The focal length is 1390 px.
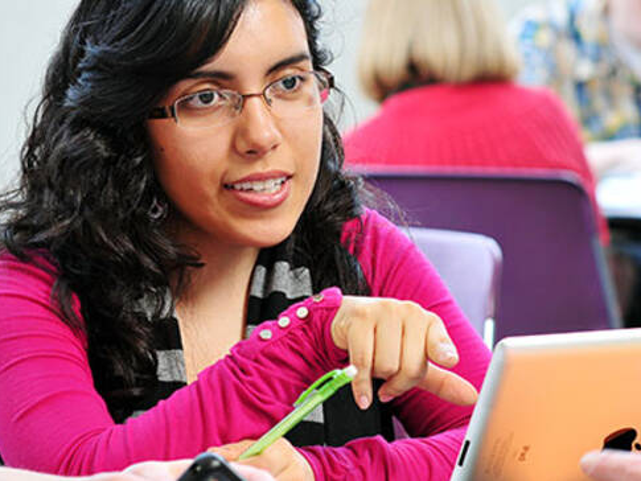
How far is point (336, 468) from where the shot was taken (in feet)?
4.23

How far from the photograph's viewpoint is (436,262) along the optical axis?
2.06m

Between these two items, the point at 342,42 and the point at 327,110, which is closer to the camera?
the point at 327,110

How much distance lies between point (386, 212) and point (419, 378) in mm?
580

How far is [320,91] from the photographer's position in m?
1.57

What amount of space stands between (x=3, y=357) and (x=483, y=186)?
4.51 ft

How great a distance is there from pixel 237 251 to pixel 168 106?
21 cm

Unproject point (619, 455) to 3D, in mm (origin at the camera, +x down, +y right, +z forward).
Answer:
(172, 238, 1100)

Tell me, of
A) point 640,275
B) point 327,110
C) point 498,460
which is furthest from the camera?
point 640,275

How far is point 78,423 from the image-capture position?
53.3 inches

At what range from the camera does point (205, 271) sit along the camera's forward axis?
1.59 metres

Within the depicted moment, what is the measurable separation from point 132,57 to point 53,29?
1.23 ft

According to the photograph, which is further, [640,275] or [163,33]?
[640,275]

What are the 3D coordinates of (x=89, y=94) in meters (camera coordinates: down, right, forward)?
(-0.15, -0.24, 1.48)

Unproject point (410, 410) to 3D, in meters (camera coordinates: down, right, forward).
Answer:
(0.19, 0.10, 1.56)

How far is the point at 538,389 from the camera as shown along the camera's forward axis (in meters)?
1.11

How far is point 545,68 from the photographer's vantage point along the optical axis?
4261mm

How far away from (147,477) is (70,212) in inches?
19.5

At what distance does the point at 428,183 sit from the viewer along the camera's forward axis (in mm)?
2602

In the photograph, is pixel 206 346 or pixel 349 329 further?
pixel 206 346

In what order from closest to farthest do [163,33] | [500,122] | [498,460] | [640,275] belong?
[498,460] → [163,33] → [500,122] → [640,275]

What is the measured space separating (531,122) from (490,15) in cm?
25

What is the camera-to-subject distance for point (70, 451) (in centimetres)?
133
